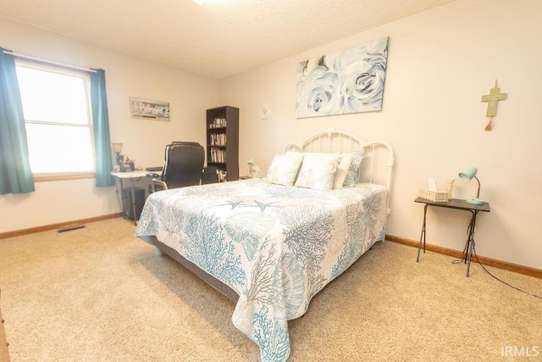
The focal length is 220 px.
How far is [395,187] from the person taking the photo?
2572 mm

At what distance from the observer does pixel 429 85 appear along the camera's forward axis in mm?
2258

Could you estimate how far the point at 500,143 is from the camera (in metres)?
1.97

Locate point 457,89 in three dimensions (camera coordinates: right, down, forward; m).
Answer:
(1.82, -0.89, 2.12)

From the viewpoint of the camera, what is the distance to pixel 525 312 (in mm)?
1491

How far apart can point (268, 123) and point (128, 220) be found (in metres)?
2.70

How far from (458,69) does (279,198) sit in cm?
215

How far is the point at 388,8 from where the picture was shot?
218 cm

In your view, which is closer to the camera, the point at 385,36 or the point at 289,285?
the point at 289,285

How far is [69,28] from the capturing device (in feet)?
8.59

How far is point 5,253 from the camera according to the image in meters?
2.24

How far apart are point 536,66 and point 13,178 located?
5.34m

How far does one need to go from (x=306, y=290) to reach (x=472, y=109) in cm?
231

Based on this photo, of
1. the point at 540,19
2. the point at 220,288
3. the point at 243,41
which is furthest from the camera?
the point at 243,41

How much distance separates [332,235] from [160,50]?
11.5ft

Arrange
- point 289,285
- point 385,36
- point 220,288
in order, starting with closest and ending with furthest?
point 289,285 → point 220,288 → point 385,36

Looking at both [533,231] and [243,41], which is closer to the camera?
[533,231]

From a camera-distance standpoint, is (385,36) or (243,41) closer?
(385,36)

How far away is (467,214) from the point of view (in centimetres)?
219

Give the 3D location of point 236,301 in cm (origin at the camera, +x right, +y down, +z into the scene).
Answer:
(-21, 73, 133)

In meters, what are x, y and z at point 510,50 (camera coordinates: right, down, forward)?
(2.07, -1.13, 1.88)

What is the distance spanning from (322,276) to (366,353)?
0.44 m

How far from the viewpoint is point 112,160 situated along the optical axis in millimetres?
3281
